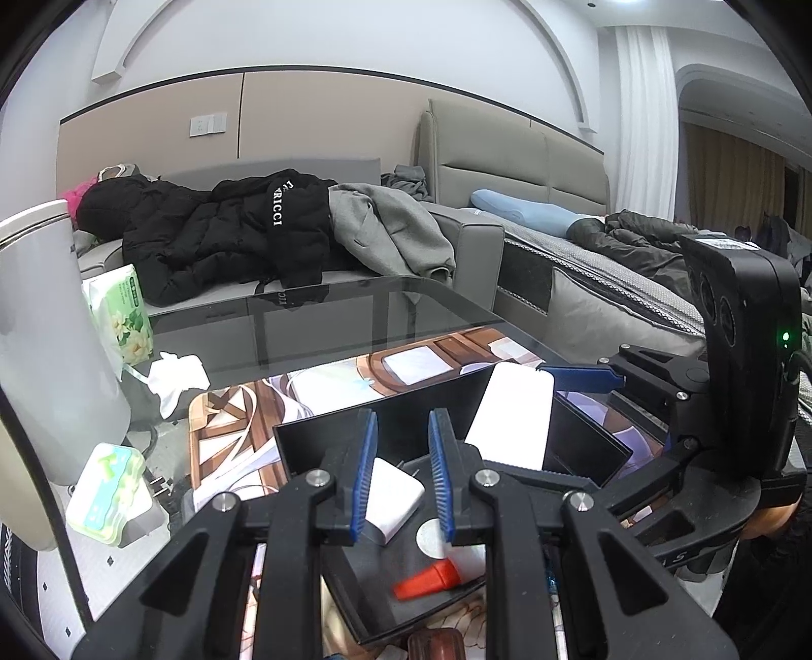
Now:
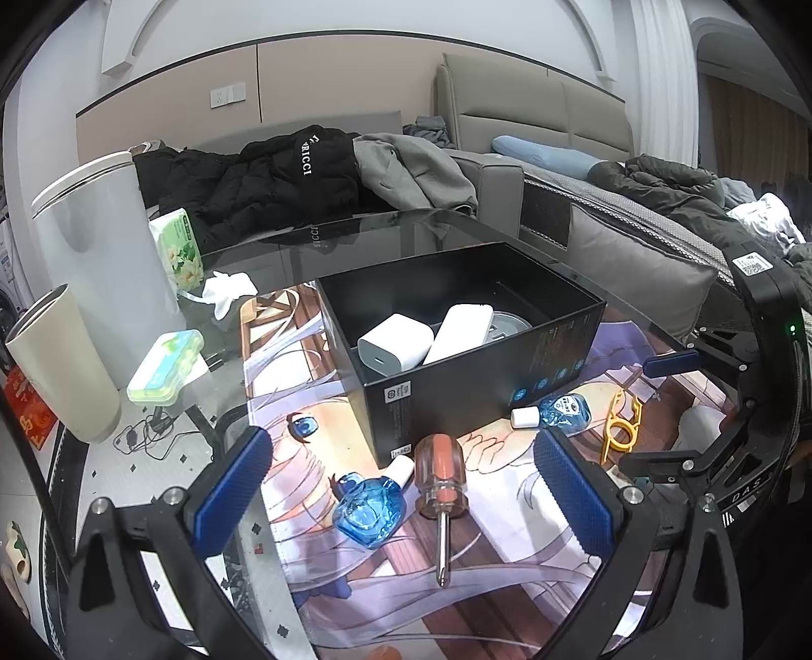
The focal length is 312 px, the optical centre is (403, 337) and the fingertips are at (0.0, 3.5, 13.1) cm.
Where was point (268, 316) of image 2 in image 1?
[221, 424]
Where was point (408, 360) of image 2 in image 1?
[390, 523]
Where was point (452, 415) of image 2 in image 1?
[447, 606]
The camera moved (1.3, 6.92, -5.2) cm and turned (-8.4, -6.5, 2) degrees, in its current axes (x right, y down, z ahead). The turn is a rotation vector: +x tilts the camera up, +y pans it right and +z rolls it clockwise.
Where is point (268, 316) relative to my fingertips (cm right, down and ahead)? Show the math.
Match in image 1: (221, 424)
Lens distortion: too large to triangulate
Depth by eye: about 31.3 cm
Right of the camera: about -14.5 cm
Down from the camera: about -2.3 cm
From the fingertips = (right, down, depth) - fingertips = (-14.5, -2.3, 31.3) - (0.0, 3.5, 13.1) = (-14.5, -5.8, 18.2) cm
Between the fingers? no
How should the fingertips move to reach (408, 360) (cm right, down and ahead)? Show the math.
Match in image 1: (390, 523)
Lens distortion: too large to triangulate
Depth by eye: about 22.2 cm
Right of the camera = (x - centre x) * depth / focal length = (408 - 403) * 22.2 / 312 = 0.4 cm
Down from the camera = (y - centre y) * depth / focal length = (360 - 337) * 22.2 / 312 = 1.6 cm
From the fingertips = (right, down, depth) - fingertips = (0.4, 1.6, 22.2) - (0.0, 3.5, 13.1) = (0.4, -1.9, 9.1) cm
Between the fingers? no
